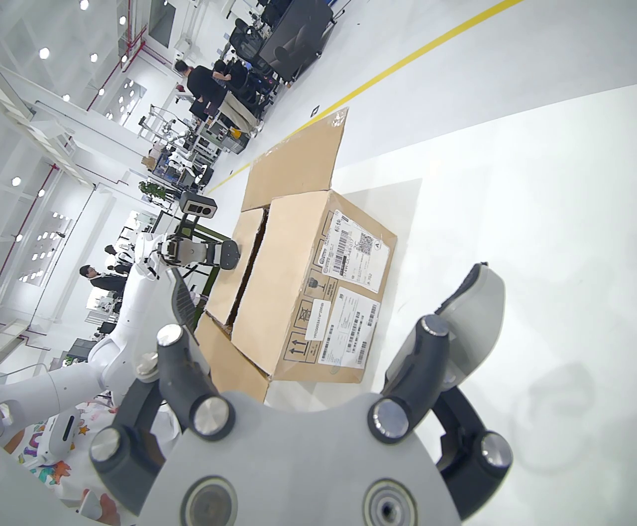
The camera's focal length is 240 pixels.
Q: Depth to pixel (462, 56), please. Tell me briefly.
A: Pixel (462, 56) sits about 1.24 m away.
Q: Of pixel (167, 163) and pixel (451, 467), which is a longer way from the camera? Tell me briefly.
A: That would be pixel (167, 163).
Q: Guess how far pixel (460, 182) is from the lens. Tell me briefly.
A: Close to 0.33 m.
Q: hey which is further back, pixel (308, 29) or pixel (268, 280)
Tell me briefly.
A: It's pixel (308, 29).
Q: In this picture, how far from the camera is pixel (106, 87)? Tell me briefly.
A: Looks like 5.28 m.
